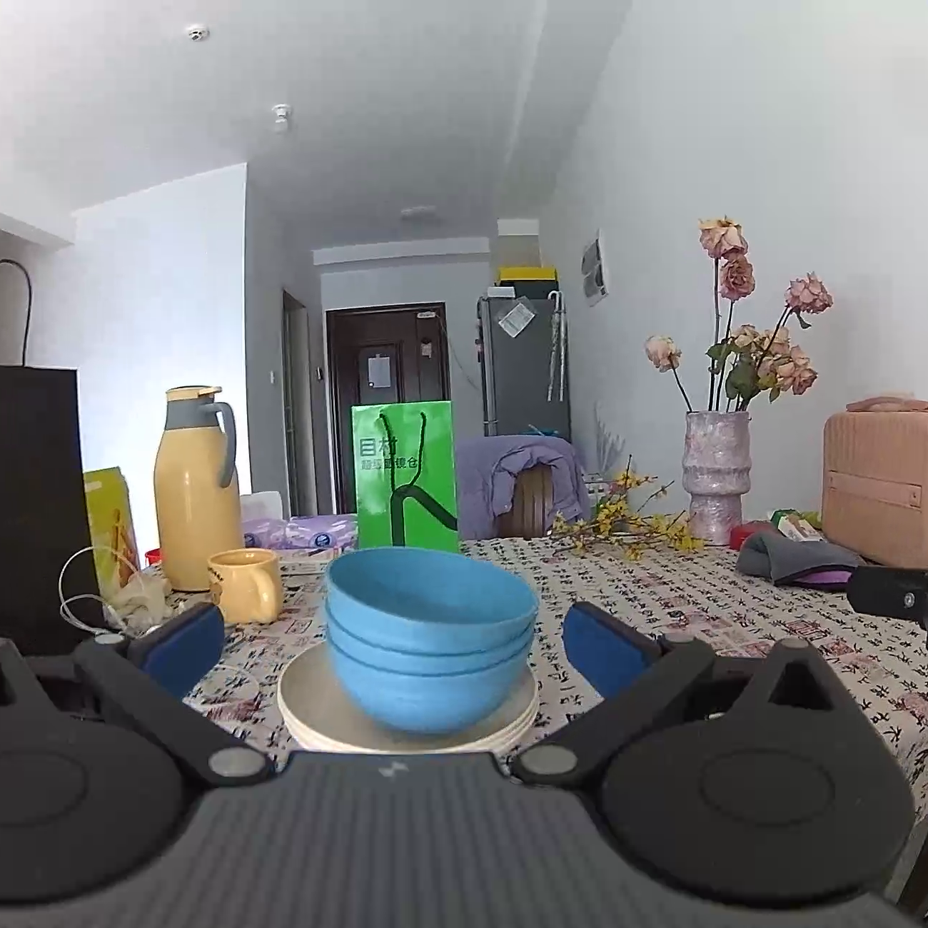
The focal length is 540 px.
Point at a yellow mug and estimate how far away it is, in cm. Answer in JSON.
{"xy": [244, 578], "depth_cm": 60.2}
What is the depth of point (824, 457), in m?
0.689
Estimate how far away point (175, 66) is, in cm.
176.0
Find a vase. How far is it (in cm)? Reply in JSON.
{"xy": [716, 446], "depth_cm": 78.6}
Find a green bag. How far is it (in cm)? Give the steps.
Position in the image: (402, 442)
Edge pixels: (355, 481), (454, 475)
Size in the image = √((454 − 355)² + (481 − 475)²) = 99 px
Real size ≈ 16.4 cm
Distance from the camera = focal length × real size / size in the image = 540 × 16.4 / 99 = 89.5 cm
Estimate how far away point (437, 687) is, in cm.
29.4
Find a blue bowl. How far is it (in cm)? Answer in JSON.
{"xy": [422, 704], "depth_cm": 29.9}
